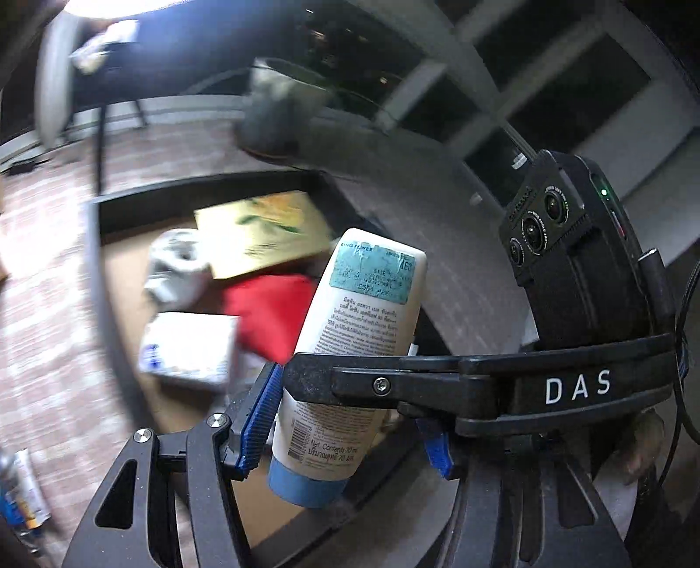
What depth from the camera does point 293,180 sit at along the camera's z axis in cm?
33.9

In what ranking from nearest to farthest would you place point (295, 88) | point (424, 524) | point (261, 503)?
1. point (261, 503)
2. point (424, 524)
3. point (295, 88)

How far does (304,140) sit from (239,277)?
38.2cm

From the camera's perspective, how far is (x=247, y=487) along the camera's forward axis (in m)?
0.173

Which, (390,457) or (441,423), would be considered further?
(390,457)

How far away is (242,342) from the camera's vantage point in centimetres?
20.5

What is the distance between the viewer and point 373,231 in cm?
33.4

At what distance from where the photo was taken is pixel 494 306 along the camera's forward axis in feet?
1.949

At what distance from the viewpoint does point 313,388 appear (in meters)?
0.099

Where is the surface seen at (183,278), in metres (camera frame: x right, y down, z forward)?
(-0.131, -0.016, 0.189)

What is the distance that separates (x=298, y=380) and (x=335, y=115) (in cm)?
75.5

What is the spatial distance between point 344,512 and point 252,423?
146 mm

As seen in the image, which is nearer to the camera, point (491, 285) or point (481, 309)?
point (481, 309)

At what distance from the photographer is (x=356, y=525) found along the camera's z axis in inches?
7.81

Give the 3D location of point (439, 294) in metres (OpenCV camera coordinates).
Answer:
(0.166, -0.007, 0.461)

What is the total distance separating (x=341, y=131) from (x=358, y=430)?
68.5 centimetres

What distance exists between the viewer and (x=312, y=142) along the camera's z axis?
48.3cm
